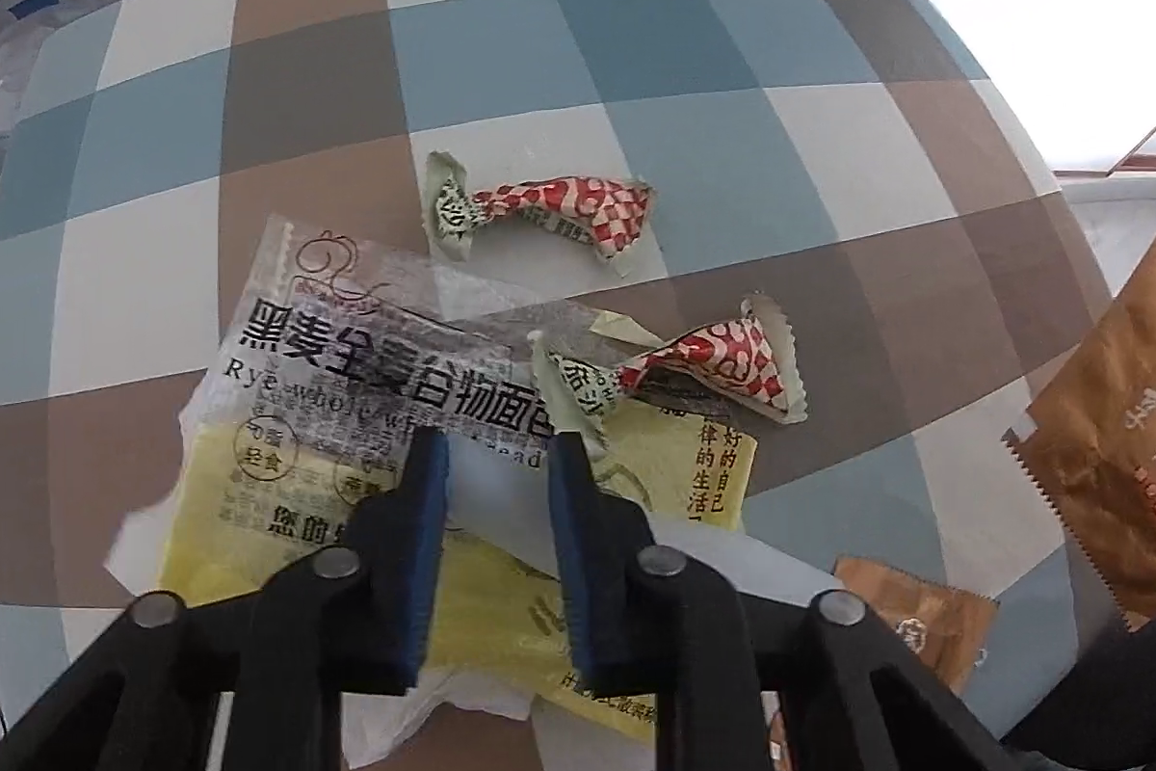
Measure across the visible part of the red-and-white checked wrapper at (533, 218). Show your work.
True size ≈ 5.7 cm
Endpoints: (425, 202), (640, 234)
Size in the image = sqrt((640 - 425)^2 + (234 - 202)^2) = 217 px
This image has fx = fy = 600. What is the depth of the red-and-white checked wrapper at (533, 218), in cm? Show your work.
Distance from the camera = focal length * true size / size in the image = 600 * 5.7 / 217 = 15.8 cm
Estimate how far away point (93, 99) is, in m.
0.19
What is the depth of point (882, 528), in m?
0.13
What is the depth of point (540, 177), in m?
0.17
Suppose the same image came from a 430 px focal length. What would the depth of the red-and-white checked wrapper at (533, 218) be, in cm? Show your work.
Distance from the camera = focal length * true size / size in the image = 430 * 5.7 / 217 = 11.3 cm
